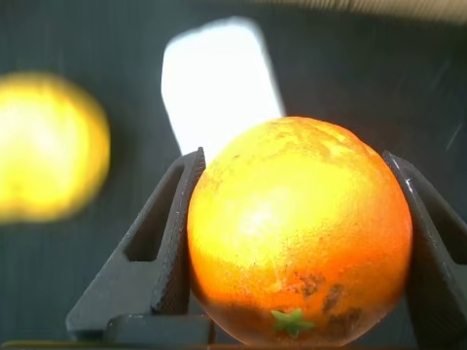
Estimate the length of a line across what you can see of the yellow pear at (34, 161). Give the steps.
Real size ≈ 10.4 cm
Opposite edges: (34, 73), (34, 221)
Apparent size = 221 − 73 = 148 px
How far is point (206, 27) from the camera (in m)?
0.19
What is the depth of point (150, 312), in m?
0.07
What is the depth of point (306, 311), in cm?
8.1
